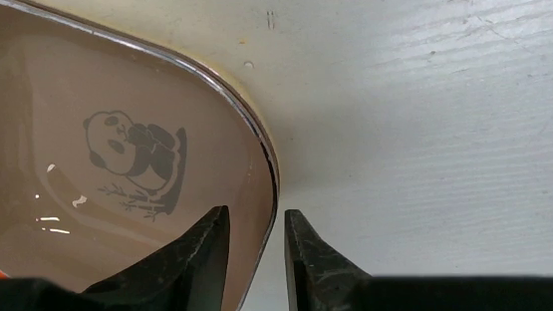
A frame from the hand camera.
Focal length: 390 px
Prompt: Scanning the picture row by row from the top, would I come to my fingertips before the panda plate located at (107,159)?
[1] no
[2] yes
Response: 1

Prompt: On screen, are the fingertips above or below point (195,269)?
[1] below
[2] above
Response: 2

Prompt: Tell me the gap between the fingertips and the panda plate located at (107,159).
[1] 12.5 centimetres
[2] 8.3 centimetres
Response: 2

